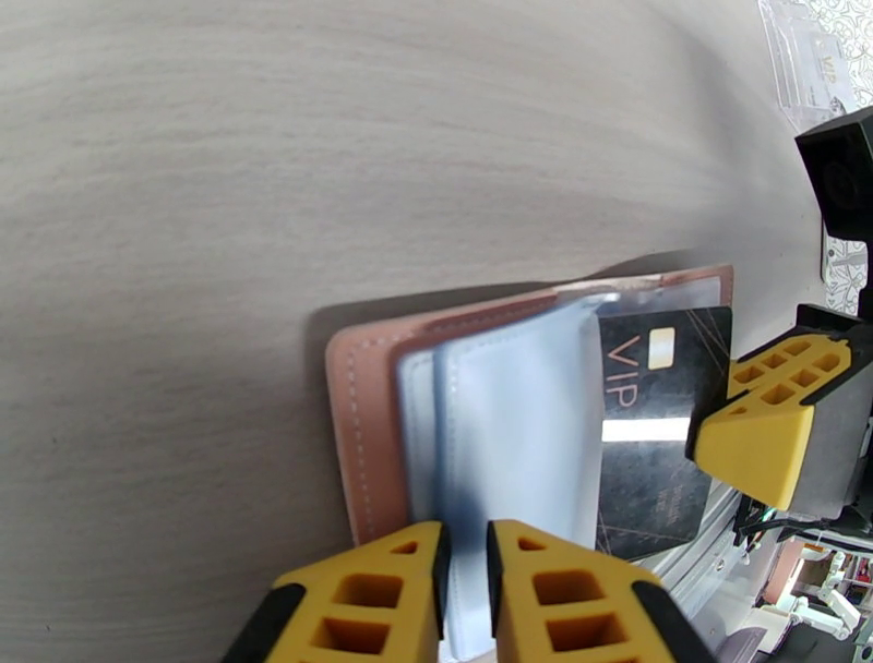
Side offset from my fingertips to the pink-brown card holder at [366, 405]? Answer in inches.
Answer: Left: 0.7 inches
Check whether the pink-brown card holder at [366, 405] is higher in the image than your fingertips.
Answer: Yes
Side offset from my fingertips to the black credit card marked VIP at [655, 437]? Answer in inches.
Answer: Right: 2.2 inches
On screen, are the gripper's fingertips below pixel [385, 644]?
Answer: No
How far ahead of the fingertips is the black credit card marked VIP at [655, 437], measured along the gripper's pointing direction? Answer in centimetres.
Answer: 3.2 centimetres
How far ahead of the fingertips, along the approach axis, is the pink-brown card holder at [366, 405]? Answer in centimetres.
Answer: 0.6 centimetres
